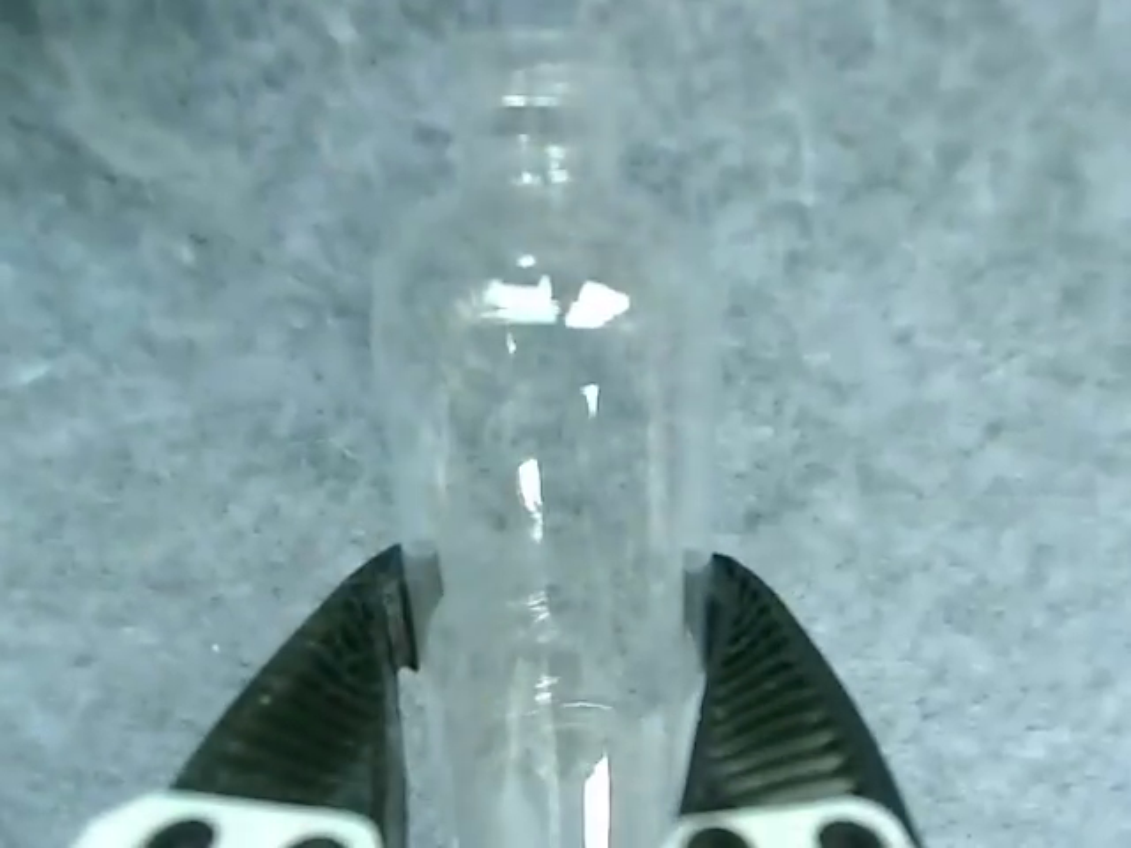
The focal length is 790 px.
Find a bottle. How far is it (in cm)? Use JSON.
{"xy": [543, 310], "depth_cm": 11.3}
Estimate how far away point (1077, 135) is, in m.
0.109
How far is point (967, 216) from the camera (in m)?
0.113
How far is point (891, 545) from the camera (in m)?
0.135
